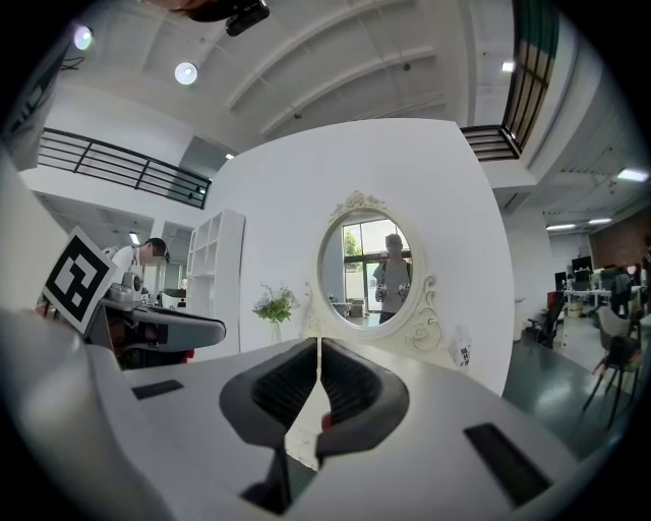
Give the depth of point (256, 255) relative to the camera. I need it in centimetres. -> I'd say 118.4 centimetres.
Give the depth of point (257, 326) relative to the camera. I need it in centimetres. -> I'd say 111.3 centimetres.
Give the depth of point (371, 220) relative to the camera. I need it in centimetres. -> I'd say 72.2 centimetres.
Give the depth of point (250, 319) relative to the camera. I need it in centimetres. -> I'd say 120.9 centimetres.
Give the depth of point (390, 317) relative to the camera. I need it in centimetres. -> I'd say 61.2 centimetres.
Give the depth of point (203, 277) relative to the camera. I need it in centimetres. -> I'd say 143.2 centimetres.
